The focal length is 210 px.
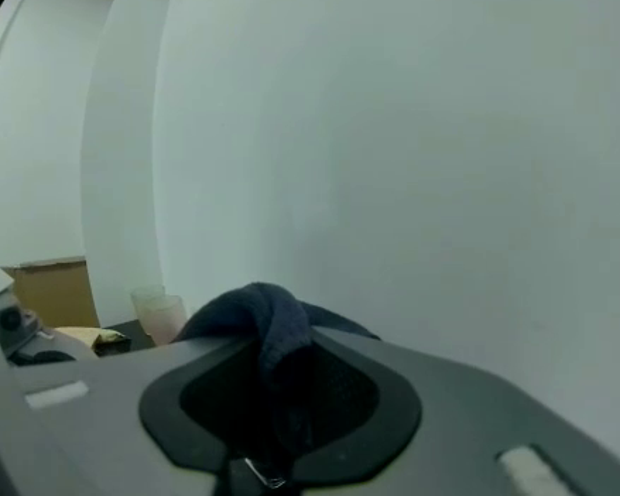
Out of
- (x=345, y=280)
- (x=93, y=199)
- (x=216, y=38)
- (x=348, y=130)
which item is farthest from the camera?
(x=93, y=199)

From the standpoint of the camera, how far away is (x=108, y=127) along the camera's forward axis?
358 mm

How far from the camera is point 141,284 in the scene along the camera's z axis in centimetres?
48.4

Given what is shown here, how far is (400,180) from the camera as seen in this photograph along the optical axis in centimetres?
12.7

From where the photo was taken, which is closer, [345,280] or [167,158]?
[345,280]

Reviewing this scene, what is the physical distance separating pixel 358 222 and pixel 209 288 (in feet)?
0.894

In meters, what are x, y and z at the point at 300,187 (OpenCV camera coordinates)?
(-0.008, -0.052, 0.177)

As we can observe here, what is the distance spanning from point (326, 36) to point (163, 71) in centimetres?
56.2

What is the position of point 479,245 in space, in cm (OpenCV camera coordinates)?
(9.6, 0.0, 10.6)

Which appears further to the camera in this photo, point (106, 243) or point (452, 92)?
point (106, 243)

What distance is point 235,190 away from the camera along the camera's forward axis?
0.235 m

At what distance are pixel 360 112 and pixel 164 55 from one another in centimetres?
66.1

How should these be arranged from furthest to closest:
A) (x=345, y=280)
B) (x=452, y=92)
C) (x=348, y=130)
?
(x=345, y=280)
(x=348, y=130)
(x=452, y=92)

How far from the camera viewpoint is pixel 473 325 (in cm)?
11.3

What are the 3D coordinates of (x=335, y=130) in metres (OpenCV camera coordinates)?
(0.021, -0.088, 0.147)

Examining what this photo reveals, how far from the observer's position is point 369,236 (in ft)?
0.484

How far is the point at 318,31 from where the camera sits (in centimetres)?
13.3

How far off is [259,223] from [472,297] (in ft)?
0.626

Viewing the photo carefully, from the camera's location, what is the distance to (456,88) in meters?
0.093

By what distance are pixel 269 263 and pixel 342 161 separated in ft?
0.408

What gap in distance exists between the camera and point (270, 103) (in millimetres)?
181

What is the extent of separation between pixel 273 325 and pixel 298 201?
116 mm

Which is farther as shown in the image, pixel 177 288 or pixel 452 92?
pixel 177 288
